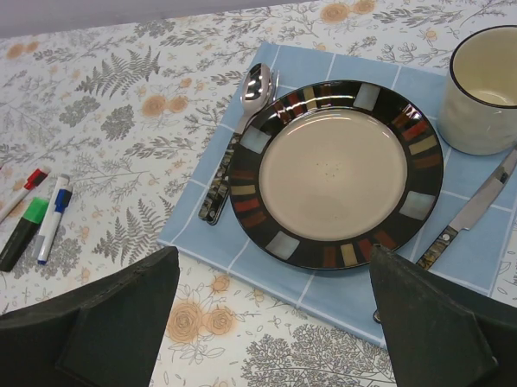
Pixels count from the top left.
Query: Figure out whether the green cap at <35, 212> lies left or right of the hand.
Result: Left.
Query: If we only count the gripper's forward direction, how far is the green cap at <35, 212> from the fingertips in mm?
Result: 210 mm.
